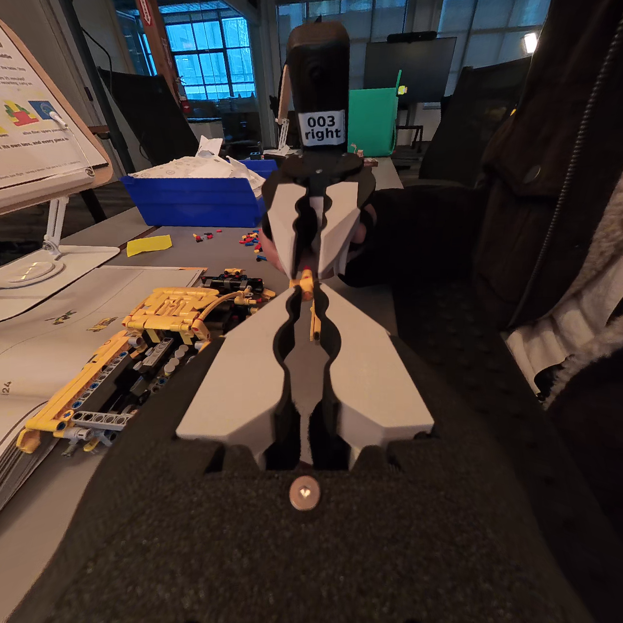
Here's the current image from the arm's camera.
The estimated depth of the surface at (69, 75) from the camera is 341 centimeters.
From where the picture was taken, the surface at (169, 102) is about 135 centimeters away.
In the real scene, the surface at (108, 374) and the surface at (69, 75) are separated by 538 centimeters, point to point.
